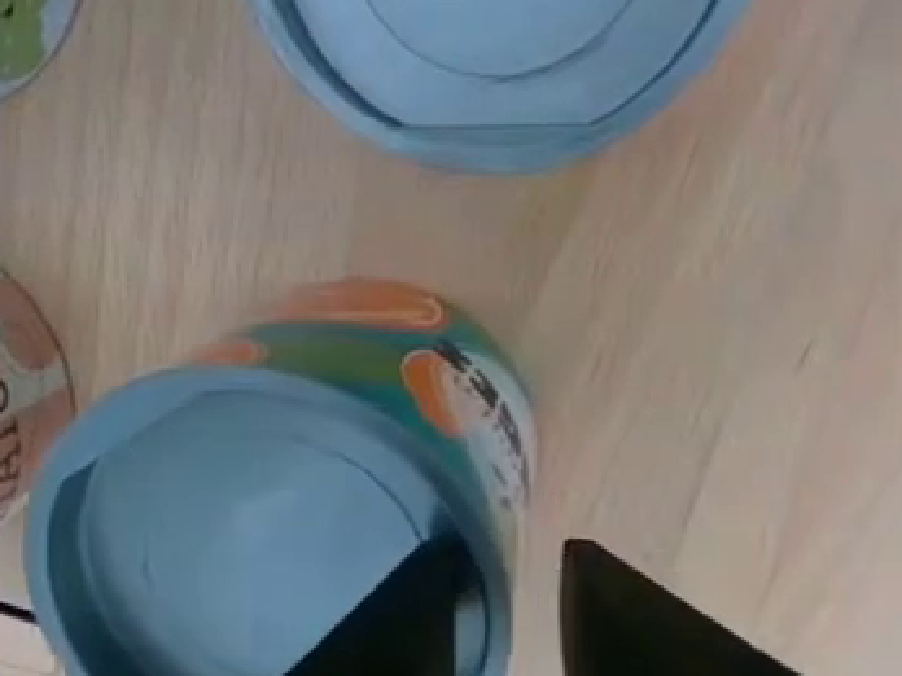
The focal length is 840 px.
The arm's lateral step to align the jaws with the light-blue-topped can located at 257,472 is 32 millimetres to the left.
